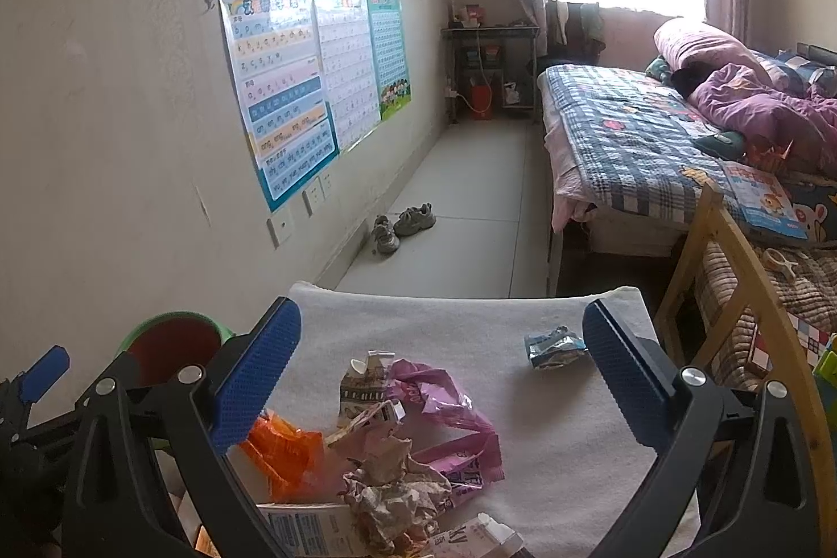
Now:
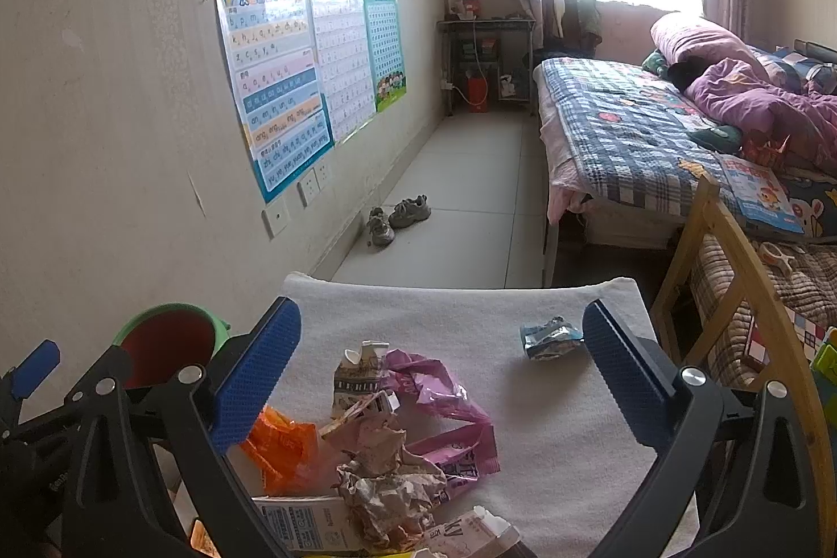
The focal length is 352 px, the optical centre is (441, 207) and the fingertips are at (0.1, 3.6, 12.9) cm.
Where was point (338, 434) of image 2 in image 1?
[345, 442]
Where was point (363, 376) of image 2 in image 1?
[369, 385]
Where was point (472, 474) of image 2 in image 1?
[477, 482]
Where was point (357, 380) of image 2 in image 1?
[362, 390]
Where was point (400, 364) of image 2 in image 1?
[406, 374]
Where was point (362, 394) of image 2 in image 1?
[368, 403]
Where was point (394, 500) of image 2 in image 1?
[400, 508]
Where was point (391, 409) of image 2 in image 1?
[397, 418]
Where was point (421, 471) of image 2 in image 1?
[426, 479]
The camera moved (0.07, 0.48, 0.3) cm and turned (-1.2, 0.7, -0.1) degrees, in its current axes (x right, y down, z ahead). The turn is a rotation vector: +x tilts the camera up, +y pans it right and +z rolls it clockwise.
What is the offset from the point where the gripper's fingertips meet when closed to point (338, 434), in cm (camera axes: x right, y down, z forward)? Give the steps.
Match in image 1: (345, 442)
Lens distortion: too large to triangulate
Depth by eye ≈ 26.0 cm
Right of the camera ≈ -9.3 cm
Down from the camera ≈ 20.6 cm
From the fingertips = (right, down, depth) - fingertips = (-9.3, 20.6, 26.0) - (0.1, 3.6, 12.9) = (-9.4, 17.0, 13.1) cm
Would the fingertips close on that exact spot? no
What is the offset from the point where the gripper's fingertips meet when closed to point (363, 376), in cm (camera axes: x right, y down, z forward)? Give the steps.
Match in image 1: (369, 385)
Lens distortion: too large to triangulate
Depth by eye ≈ 31.4 cm
Right of the camera ≈ -7.8 cm
Down from the camera ≈ 16.8 cm
From the fingertips = (right, down, depth) - fingertips = (-7.8, 16.8, 31.4) - (0.1, 3.6, 12.9) = (-7.9, 13.2, 18.5) cm
Would the fingertips close on that exact spot? no
